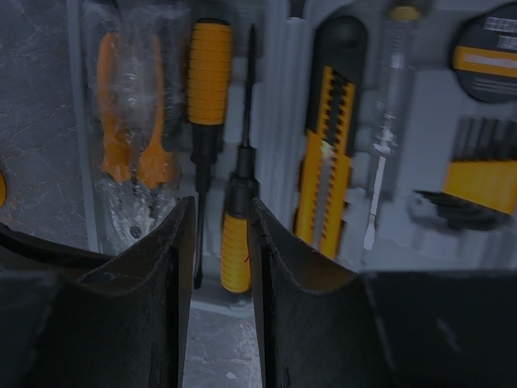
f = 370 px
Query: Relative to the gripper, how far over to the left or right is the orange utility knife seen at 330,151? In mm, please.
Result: 59 right
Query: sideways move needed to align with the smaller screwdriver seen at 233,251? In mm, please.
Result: 8 right
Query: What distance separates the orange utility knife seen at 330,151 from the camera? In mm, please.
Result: 198
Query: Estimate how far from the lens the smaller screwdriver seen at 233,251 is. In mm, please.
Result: 226
